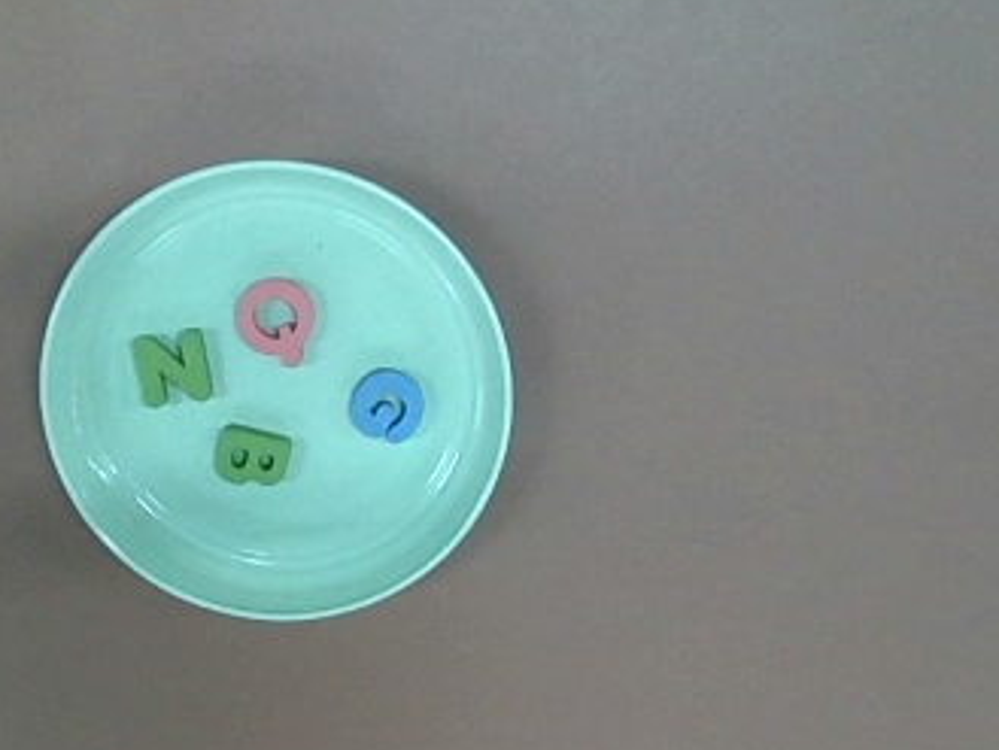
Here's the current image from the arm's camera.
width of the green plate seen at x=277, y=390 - 197 millimeters
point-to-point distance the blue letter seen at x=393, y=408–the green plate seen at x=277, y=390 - 51 millimeters
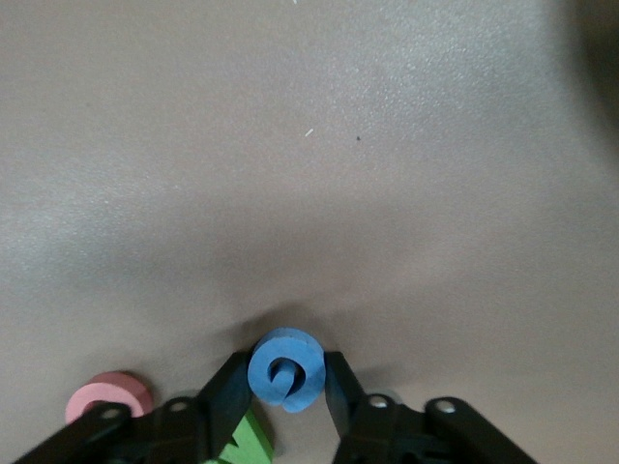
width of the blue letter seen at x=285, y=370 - 30 millimeters
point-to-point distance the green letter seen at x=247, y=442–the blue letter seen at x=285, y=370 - 37 millimeters
